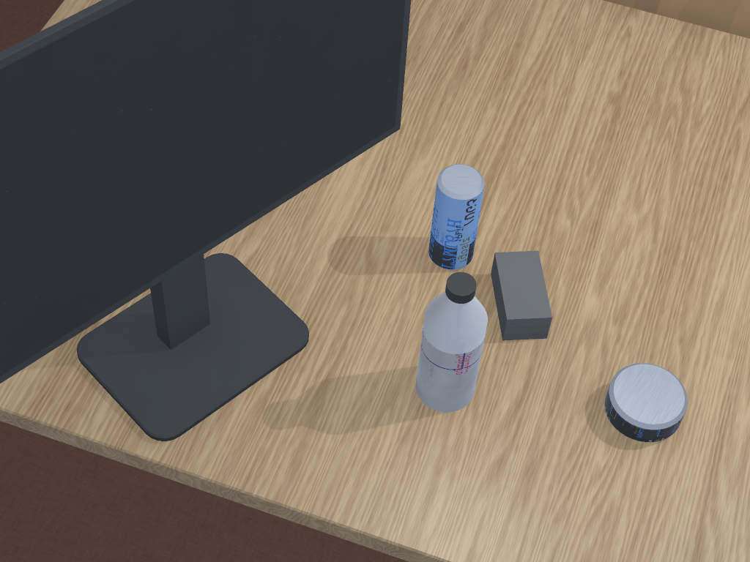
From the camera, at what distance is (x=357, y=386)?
145.3 cm

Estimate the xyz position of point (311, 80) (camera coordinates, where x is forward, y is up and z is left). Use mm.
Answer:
(1304, 199, 63)

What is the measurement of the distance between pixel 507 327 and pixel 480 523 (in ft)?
0.773

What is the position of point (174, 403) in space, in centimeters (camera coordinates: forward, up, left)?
(141.7, -13.2, 21.5)

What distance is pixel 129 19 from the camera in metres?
1.069

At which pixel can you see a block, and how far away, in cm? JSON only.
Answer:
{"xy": [521, 296], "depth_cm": 148.8}

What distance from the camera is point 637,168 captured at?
1.671m

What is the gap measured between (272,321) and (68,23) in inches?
21.20

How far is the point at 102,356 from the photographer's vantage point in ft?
4.757

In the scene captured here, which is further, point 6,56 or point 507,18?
point 507,18

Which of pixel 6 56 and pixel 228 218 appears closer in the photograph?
pixel 6 56

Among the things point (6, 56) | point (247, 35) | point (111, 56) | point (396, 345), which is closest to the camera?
point (6, 56)

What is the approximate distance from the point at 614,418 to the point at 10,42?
1.975 metres

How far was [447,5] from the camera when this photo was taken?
72.64 inches

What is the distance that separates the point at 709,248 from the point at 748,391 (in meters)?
0.206

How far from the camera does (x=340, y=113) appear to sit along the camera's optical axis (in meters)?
1.380

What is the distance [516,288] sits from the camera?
1494 millimetres

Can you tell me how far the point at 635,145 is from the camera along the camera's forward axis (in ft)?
5.561
